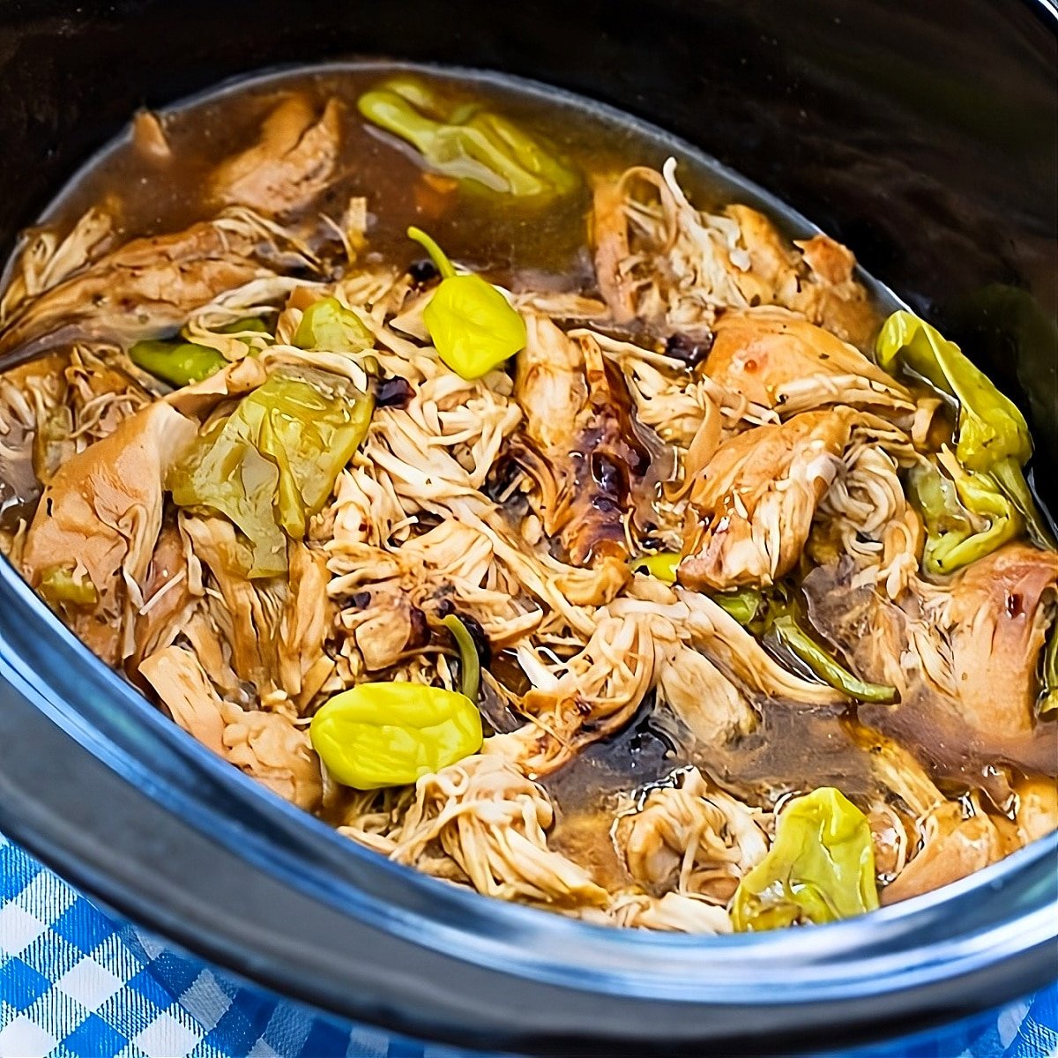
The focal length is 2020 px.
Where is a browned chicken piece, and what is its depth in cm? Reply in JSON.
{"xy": [105, 527], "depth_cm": 44.7}
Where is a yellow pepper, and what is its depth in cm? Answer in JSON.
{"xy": [977, 411], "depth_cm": 49.0}
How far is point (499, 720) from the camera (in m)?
0.449
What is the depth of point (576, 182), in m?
0.546
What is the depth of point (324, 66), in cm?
56.3
